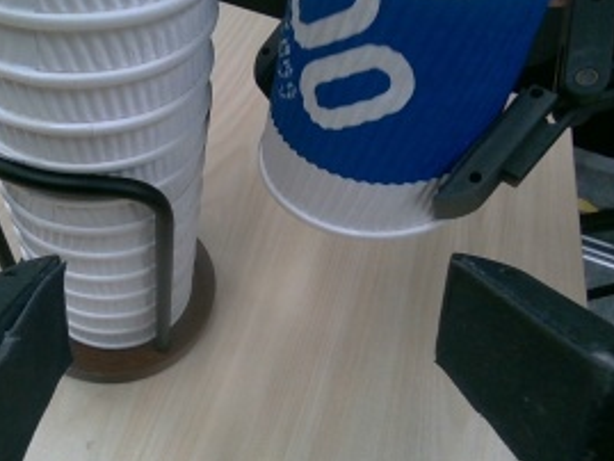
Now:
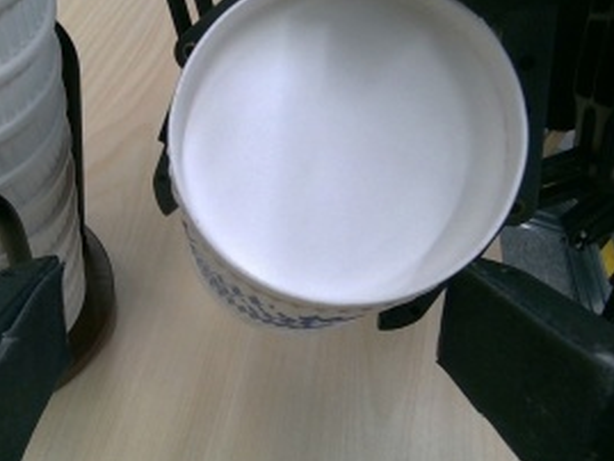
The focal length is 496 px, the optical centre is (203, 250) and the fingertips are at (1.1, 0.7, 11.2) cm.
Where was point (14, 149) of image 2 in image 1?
[175, 158]
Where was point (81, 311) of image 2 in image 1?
[186, 306]
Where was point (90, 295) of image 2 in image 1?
[195, 291]
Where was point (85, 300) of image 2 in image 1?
[190, 296]
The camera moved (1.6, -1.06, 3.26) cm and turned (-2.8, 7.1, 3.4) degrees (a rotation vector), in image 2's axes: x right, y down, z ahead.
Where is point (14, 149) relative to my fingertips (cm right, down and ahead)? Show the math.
Match in image 1: (175, 158)
Lens distortion: small
Corrected for the turn = (175, 158) rotated by (2.8, -7.1, -3.4) degrees = (106, 135)
Parallax in x = 106 − 14 = 92 px
Pixels from centre = 106 − 203 = -97 px
Depth = (focal length × move right − pixels from centre × move ahead) / parallax = (496 × 1.6 − (-97) × 3.26) / 92 = (793.6 − (-316.22)) / 92 = 1109.82 / 92 = 12.1 cm
Right of the camera = (x − centre x) × depth / focal length = (14 − 203) × 12.1 / 496 = -4.6 cm
Down from the camera = (y − centre y) × depth / focal length = (149 − 250) × 12.1 / 496 = -2.5 cm
From the fingertips = (right, down, depth) − fingertips = (-4.6, -2.5, 12.1) − (1.1, 0.7, 11.2) = (-5.7, -3.2, 0.9) cm
Is that point where the fingertips would close? no
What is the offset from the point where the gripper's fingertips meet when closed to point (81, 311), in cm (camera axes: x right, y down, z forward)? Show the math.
Match in image 1: (186, 306)
Lens distortion: small
Corrected for the turn = (186, 306) rotated by (2.8, -7.1, -3.4) degrees = (127, 285)
Parallax in x = 127 − 81 = 46 px
Pixels from centre = 127 − 203 = -76 px
Depth = (focal length × move right − pixels from centre × move ahead) / parallax = (496 × 1.6 − (-76) × 3.26) / 46 = (793.6 − (-247.76)) / 46 = 1041.36 / 46 = 22.6 cm
Right of the camera = (x − centre x) × depth / focal length = (81 − 203) × 22.6 / 496 = -5.6 cm
Down from the camera = (y − centre y) × depth / focal length = (311 − 250) × 22.6 / 496 = 2.8 cm
From the fingertips = (right, down, depth) − fingertips = (-5.6, 2.8, 22.6) − (1.1, 0.7, 11.2) = (-6.7, 2.1, 11.4) cm
Is that point where the fingertips would close? no
